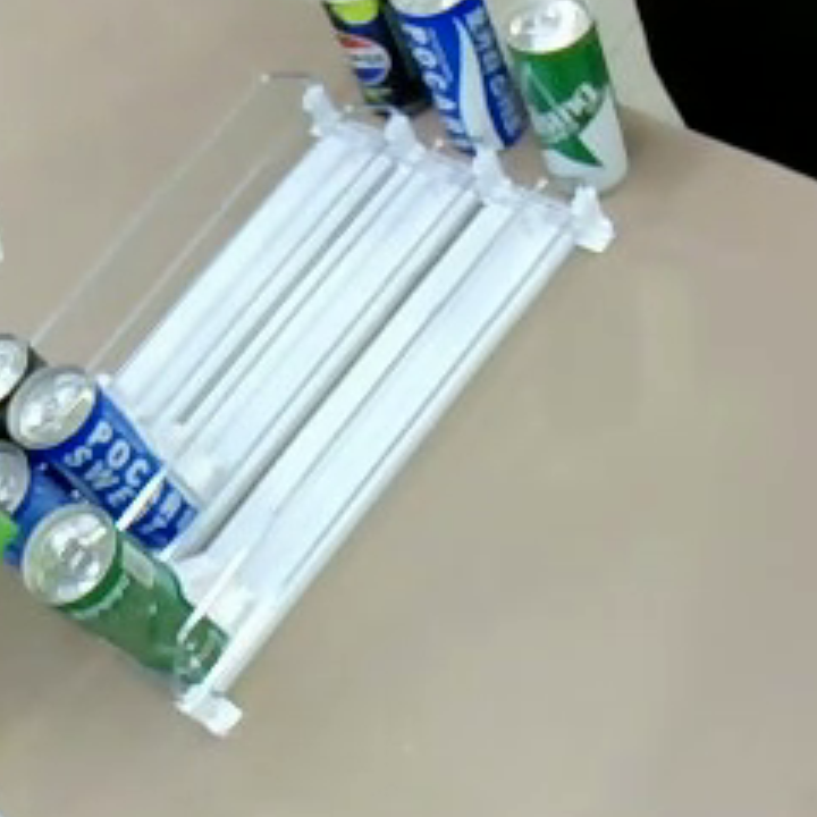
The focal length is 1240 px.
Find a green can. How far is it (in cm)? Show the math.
Pixel: (83, 570)
Opposite edges: (95, 632), (156, 559)
Span in pixels = √((156 − 95)² + (632 − 559)²) = 95 px
True span ≈ 4.7 cm
Depth = focal length × true span ÷ span in pixels = 1240 × 4.7 ÷ 95 = 61.3 cm
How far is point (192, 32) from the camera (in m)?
0.941
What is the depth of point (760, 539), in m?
0.619
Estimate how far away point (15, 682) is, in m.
0.749
